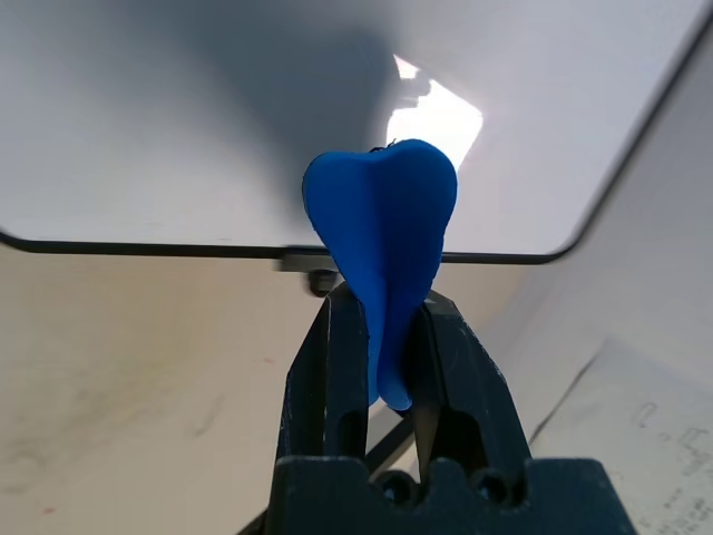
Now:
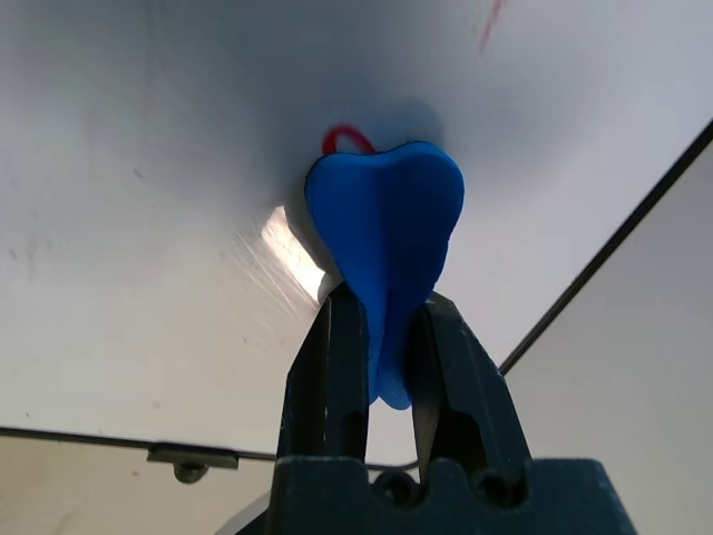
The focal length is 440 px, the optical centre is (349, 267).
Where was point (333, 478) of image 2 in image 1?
on the gripper
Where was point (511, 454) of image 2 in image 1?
on the gripper
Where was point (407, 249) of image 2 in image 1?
moved
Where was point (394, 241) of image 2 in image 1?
moved
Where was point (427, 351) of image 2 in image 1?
on the gripper
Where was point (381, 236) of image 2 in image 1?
moved
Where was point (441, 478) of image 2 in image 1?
on the gripper
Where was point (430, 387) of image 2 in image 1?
on the gripper
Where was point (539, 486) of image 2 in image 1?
on the gripper
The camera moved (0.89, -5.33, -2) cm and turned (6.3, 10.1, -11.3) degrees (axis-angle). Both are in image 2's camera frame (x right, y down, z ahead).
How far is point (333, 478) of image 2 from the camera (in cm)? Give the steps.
Same point in image 1: it moves with the camera, so can't triangulate
Depth by eye ≈ 6.0 cm
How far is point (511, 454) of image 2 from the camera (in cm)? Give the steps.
Same point in image 1: it moves with the camera, so can't triangulate
Depth by eye ≈ 7.4 cm
